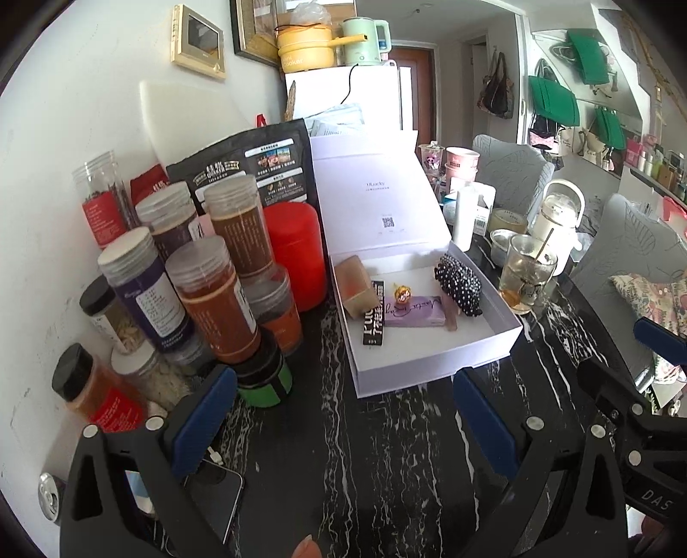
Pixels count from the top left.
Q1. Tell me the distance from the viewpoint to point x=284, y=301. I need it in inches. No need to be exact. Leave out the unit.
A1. 12

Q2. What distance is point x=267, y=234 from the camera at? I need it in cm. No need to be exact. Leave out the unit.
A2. 28

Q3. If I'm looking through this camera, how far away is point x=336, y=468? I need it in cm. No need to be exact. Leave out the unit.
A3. 23

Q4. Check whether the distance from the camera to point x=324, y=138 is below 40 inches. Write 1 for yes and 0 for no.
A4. 1

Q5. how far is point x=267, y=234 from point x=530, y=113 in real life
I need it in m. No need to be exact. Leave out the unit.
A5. 2.12

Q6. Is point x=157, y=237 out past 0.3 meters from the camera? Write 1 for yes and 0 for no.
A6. 0

